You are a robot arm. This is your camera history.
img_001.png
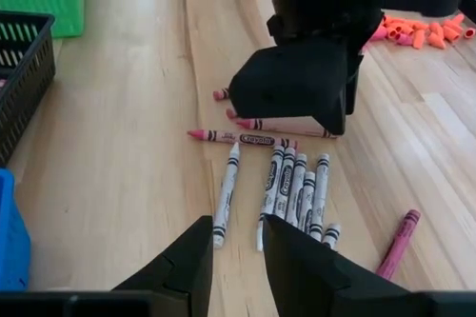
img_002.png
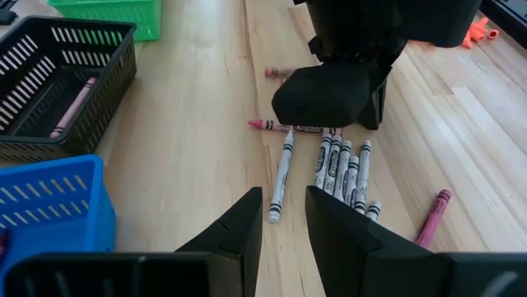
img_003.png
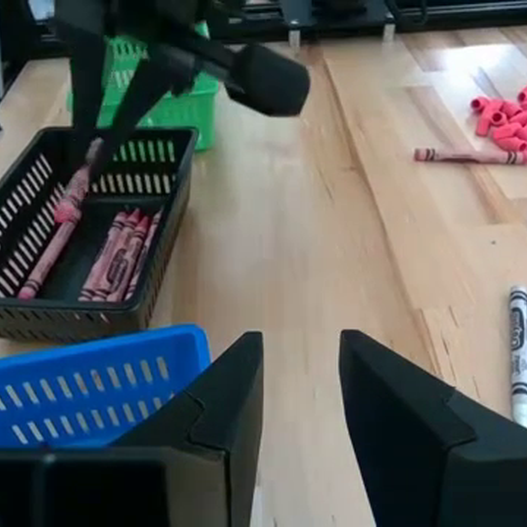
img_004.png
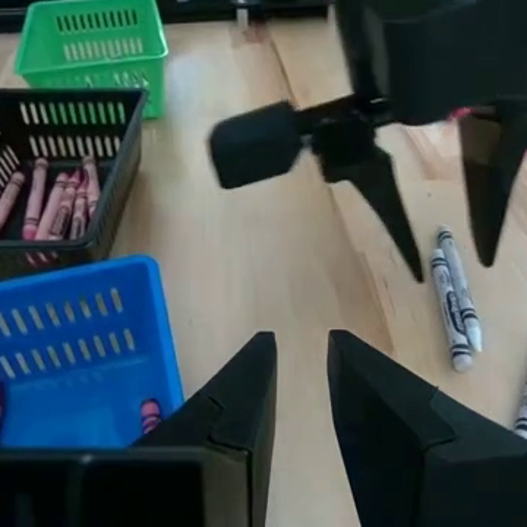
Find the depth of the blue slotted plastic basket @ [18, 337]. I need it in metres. 0.209 m.
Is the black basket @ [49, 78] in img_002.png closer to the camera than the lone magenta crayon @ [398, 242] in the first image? No.
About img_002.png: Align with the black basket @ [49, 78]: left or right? Left.
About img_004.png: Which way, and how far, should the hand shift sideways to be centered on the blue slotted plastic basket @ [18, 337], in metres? Left by 0.118 m.
